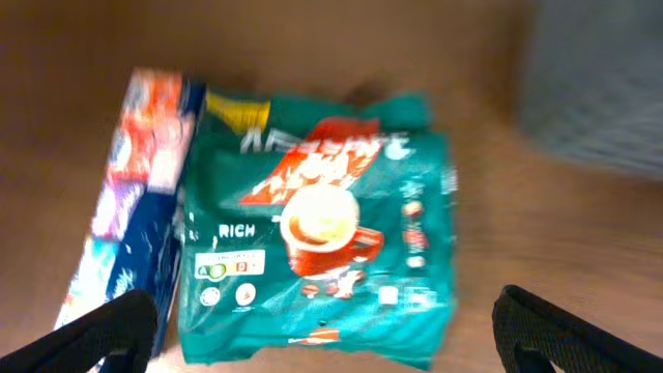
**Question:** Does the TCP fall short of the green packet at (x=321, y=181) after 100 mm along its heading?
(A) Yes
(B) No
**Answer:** (A) Yes

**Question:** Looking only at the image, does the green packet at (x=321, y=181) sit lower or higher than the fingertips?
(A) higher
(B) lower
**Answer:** (A) higher

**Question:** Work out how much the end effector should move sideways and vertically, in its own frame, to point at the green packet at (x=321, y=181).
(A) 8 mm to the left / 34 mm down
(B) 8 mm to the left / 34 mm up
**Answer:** (A) 8 mm to the left / 34 mm down

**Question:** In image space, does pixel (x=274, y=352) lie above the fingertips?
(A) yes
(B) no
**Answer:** (B) no

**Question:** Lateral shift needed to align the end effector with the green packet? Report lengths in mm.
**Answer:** 8 mm to the left

